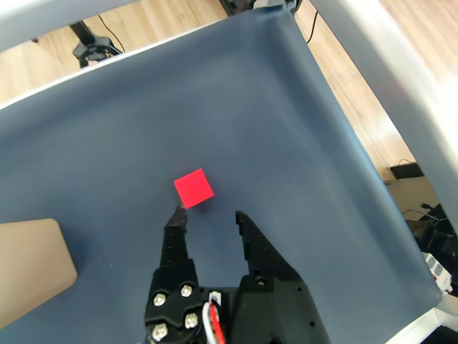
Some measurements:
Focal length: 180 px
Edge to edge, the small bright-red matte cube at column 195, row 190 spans 2.9 centimeters.
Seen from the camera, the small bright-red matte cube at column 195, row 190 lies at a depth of 16.8 centimeters.
